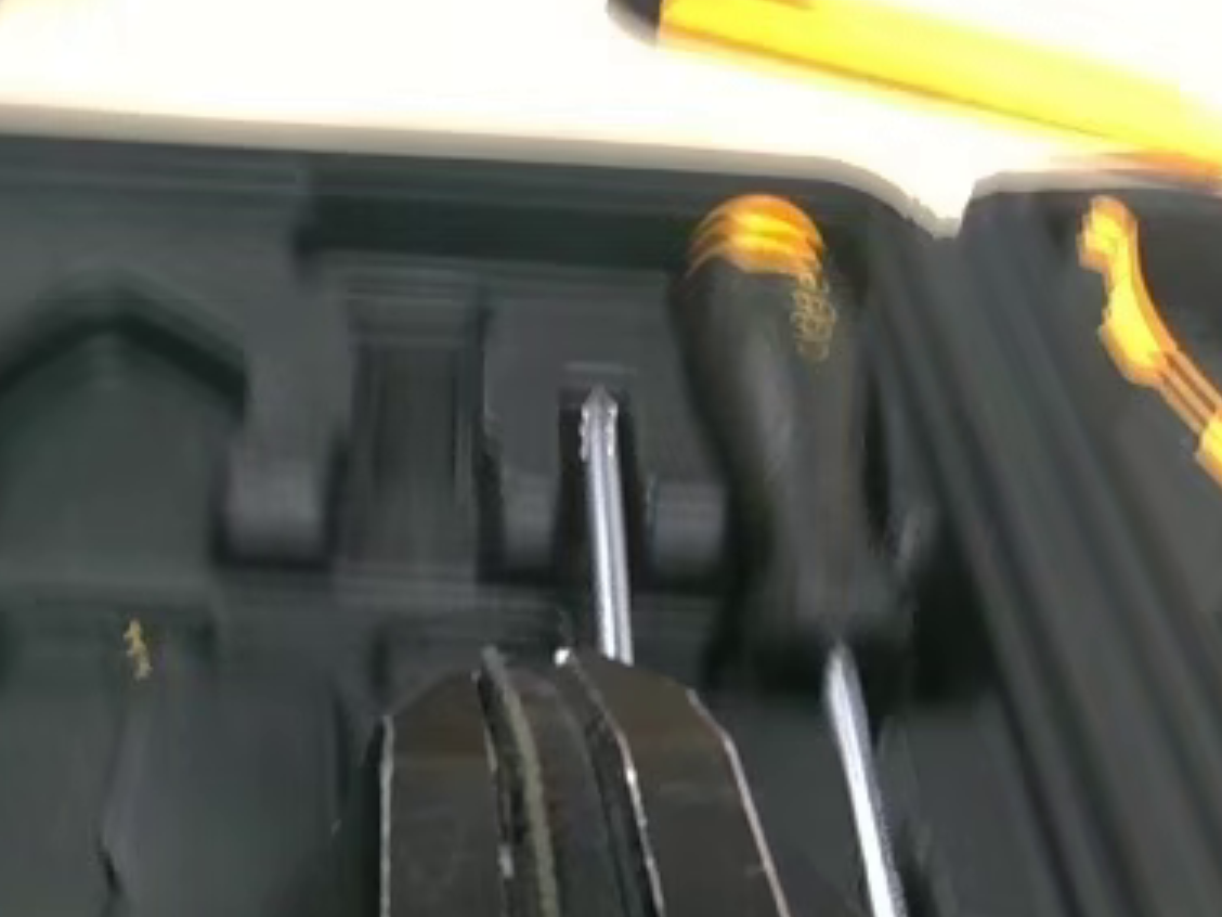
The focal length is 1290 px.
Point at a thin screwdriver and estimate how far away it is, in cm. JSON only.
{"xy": [771, 356], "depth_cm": 17.7}
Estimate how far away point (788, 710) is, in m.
0.15
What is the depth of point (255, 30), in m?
0.29
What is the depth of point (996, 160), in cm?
26.8
